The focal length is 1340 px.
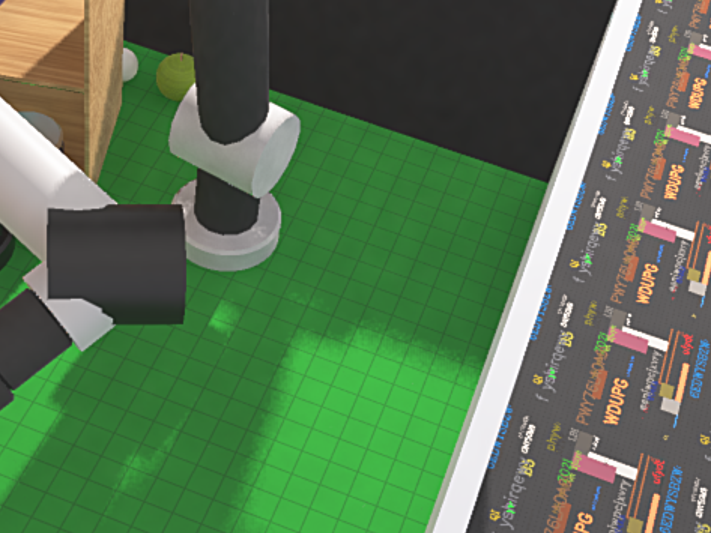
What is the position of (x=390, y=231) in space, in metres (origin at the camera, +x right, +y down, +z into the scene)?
(0.041, -0.041, 1.603)

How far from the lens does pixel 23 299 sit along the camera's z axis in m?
1.120

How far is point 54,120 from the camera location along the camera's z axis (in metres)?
1.589

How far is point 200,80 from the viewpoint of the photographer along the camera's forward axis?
4.376ft

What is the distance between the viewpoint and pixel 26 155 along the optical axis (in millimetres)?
1147

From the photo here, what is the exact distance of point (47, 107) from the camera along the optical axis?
5.407 feet

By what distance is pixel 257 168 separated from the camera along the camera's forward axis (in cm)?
140.2

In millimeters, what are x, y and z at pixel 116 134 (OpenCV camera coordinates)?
(-295, -164, 1643)

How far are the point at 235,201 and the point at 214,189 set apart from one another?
1.09 inches

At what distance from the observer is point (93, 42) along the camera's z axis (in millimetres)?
1404

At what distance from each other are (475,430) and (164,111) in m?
0.858

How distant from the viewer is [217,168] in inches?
55.98

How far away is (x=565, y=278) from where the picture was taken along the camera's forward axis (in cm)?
265.9

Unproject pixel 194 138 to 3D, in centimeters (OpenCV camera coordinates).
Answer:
(-17.0, -13.5, 141.3)
